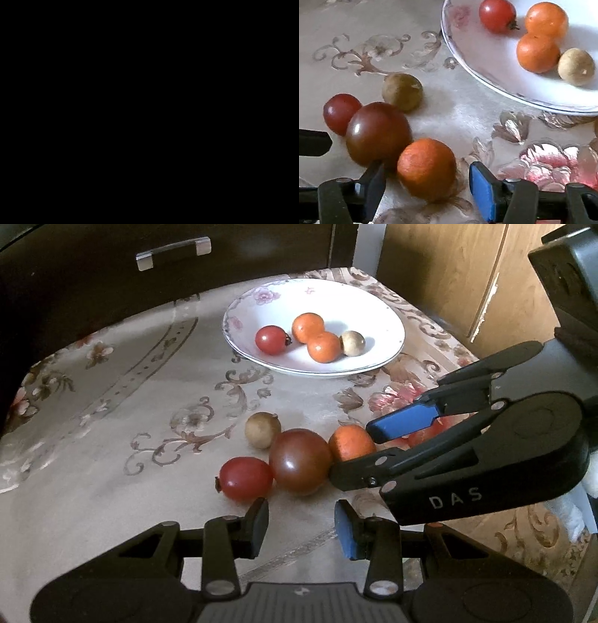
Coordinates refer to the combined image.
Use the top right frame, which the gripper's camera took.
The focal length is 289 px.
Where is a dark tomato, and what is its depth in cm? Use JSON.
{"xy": [378, 133], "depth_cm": 16.3}
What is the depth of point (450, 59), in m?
0.23
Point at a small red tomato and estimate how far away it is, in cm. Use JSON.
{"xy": [341, 113], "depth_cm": 19.0}
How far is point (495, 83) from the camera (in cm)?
17.2
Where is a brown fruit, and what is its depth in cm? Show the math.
Location: (402, 92)
Edges: (383, 82), (422, 101)
Span in the image = sqrt((422 - 383)^2 + (101 - 82)^2) = 43 px
Real span: about 3.1 cm
Distance = focal length * real span / span in the image = 289 * 3.1 / 43 = 20.8 cm
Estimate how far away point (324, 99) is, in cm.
23.1
